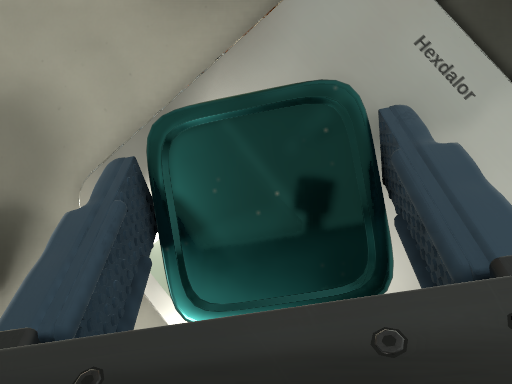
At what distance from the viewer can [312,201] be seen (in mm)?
144

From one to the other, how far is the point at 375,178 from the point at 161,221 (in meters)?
0.07

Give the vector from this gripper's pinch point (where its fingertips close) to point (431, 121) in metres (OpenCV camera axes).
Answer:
(0.088, -0.027, 0.071)

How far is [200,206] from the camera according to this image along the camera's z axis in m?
0.15

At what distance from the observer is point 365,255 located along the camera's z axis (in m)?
0.14

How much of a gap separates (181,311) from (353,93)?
92mm

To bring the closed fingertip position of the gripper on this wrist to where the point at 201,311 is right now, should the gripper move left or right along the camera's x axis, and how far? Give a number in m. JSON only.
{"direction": "left", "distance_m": 0.020}

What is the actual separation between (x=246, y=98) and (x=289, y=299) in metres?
0.07

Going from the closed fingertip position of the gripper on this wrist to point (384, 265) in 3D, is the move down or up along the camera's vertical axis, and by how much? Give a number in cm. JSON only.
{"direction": "down", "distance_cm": 3.2}

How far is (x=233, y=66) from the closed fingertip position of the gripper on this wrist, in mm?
104

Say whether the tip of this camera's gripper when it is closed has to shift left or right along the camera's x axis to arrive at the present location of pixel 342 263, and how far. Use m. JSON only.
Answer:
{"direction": "right", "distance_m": 0.026}

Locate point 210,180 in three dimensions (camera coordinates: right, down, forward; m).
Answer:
(-0.015, -0.004, 0.148)

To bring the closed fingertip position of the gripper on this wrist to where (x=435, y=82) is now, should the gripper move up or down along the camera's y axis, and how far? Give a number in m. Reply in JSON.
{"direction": "up", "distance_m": 0.047}

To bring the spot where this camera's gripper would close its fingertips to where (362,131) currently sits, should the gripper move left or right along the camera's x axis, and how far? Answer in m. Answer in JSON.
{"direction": "right", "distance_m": 0.033}

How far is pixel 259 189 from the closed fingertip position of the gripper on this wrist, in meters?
0.01

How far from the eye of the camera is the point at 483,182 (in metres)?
0.10

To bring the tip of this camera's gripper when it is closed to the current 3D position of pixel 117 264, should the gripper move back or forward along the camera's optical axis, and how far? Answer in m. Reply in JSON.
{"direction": "back", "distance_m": 0.031}

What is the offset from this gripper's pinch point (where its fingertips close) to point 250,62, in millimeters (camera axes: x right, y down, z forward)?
(-5, -61, 83)

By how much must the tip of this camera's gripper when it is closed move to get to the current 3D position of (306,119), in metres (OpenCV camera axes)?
(0.015, -0.015, -0.009)

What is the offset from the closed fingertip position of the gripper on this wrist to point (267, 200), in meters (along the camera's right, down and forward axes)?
(0.002, 0.011, -0.008)
